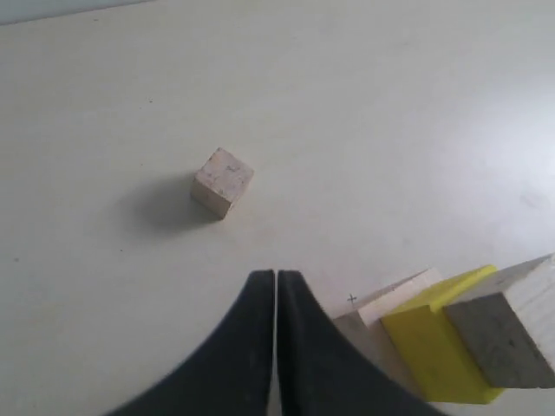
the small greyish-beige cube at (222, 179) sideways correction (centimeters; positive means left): +4.7
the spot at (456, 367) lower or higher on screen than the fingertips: lower
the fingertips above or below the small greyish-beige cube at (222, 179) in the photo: below
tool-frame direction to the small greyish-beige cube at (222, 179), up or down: down
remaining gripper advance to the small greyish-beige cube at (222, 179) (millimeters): 238
